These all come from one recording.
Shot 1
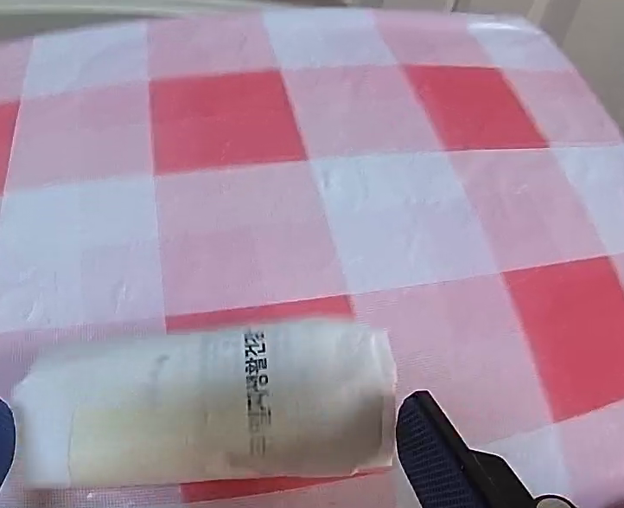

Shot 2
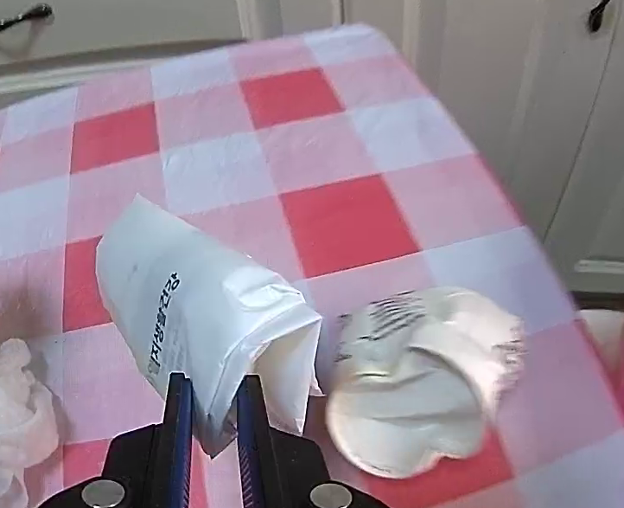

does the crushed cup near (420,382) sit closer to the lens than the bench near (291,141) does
Yes

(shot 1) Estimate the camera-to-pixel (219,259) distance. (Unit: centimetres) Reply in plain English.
Maybe 16.8 cm.

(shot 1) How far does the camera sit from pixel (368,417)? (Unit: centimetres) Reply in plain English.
Approximately 12.0 cm.

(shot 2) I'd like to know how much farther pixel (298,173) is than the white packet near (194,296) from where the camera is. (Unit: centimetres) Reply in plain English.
Pixel (298,173) is 16.0 cm farther back.

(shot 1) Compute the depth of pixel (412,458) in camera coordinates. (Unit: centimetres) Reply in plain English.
It's 11.2 cm away.

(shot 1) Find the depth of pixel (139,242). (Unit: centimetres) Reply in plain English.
Roughly 16.8 cm.

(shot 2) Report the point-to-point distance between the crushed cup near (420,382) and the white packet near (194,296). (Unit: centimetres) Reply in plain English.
I'd say 7.5 cm.

